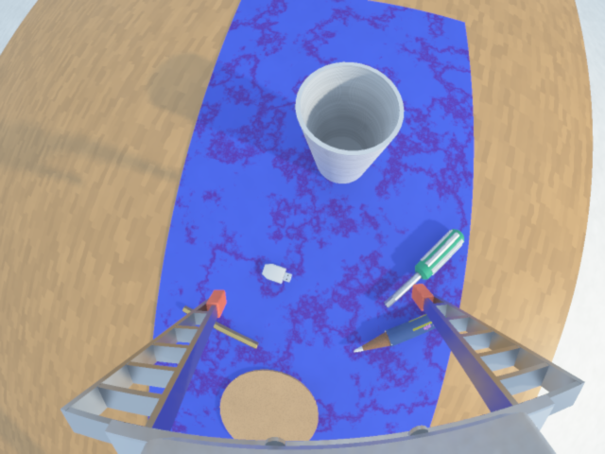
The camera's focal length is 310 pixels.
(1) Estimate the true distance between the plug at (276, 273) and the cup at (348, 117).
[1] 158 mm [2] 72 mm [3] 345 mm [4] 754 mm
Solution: 1
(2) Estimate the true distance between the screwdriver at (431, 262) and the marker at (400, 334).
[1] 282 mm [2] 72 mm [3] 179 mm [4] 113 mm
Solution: 2
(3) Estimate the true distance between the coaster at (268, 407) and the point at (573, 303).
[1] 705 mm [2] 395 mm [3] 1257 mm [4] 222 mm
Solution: 3
